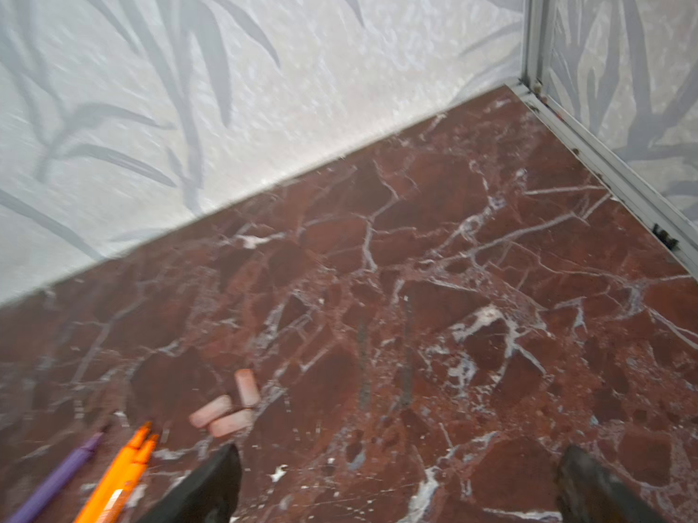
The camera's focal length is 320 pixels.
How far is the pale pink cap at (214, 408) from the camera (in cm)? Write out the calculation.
Physical size ≈ 4.5 cm
Edges: (191, 423), (230, 399)
Size in the image = sqrt((230 - 191)^2 + (423 - 399)^2) = 46 px
Distance from the camera = focal length * physical size / size in the image = 320 * 4.5 / 46 = 31.3 cm
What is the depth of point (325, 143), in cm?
52.9
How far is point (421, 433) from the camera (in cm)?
27.2
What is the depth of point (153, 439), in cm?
33.6
